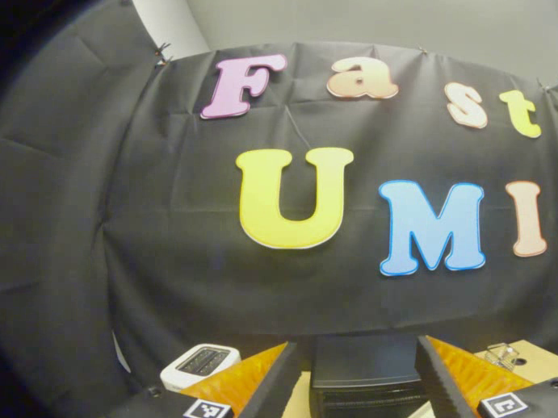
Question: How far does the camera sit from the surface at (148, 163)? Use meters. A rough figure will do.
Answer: 0.82 meters.

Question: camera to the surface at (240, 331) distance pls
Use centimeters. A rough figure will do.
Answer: 70 centimeters.

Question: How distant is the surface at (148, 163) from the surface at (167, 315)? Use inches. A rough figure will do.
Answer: 22 inches.

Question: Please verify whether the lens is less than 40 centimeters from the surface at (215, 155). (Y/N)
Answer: N.

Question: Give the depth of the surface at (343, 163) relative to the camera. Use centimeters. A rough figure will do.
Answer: 74 centimeters.

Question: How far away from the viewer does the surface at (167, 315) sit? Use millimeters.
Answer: 731 millimeters.

